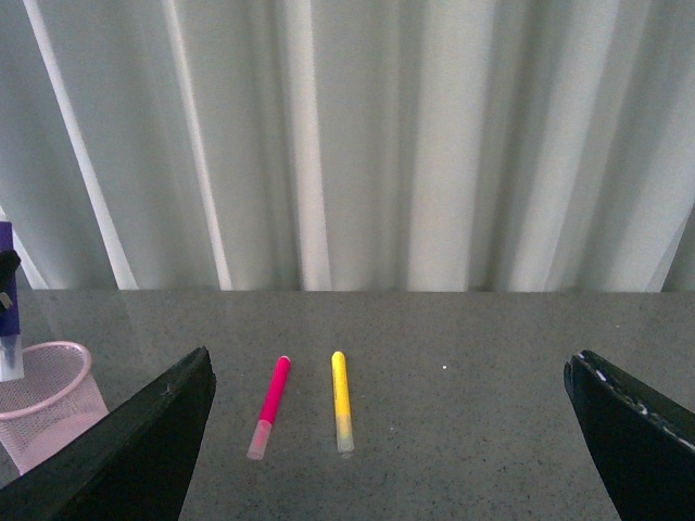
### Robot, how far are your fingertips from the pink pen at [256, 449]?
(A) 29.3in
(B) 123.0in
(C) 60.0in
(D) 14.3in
D

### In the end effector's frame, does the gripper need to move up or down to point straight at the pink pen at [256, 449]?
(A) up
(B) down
B

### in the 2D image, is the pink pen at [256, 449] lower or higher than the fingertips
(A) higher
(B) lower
B

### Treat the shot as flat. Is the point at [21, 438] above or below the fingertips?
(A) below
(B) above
A

